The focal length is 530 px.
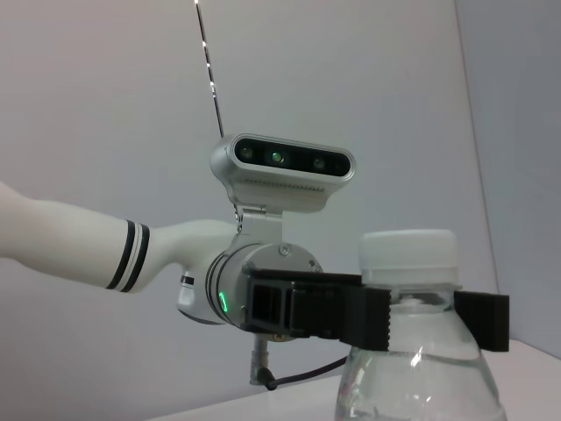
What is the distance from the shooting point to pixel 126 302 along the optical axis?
0.734 m

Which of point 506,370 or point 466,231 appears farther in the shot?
point 466,231

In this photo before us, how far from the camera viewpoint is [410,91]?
2.611 feet

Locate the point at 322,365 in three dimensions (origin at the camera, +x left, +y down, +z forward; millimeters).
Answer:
(-52, 225, 782)

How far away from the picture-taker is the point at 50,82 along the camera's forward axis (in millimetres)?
706

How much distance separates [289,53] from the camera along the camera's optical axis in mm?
763

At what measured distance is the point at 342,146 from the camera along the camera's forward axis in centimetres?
78.1

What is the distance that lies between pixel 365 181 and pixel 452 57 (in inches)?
9.07

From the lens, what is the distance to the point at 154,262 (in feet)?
1.313

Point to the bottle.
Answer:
(421, 377)

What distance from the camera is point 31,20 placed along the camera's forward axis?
27.54 inches

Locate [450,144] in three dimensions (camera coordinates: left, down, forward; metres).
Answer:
(-0.247, -0.103, 0.808)

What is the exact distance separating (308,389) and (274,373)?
0.189 feet

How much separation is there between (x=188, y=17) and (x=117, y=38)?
10.1 cm

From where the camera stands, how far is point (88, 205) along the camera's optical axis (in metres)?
0.720

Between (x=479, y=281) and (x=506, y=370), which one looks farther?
(x=479, y=281)

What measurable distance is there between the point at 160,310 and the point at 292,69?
0.389 meters
